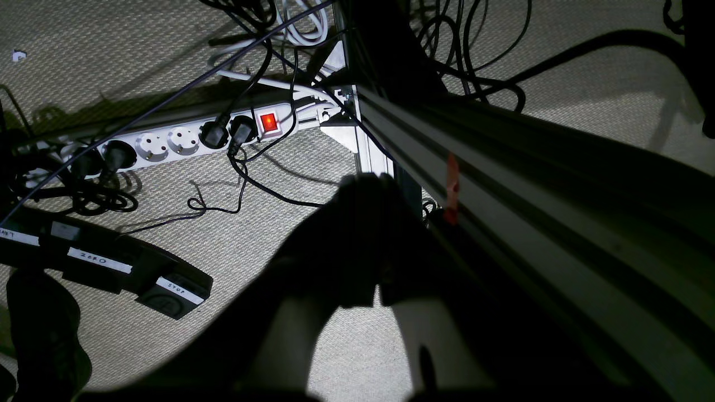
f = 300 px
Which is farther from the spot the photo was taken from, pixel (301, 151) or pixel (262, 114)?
pixel (301, 151)
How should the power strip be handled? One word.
Carefully
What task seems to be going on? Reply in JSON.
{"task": "unclear, possibly working near a power strip and cables"}
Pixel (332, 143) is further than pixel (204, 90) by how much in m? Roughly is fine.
0.10 metres
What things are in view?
A white power strip with plugs, tangled black and white cables, a black device with white labels, and dark gripper parts over a grey textured floor.
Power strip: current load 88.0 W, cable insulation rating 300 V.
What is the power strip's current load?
88.0 W
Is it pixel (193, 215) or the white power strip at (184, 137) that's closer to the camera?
the white power strip at (184, 137)
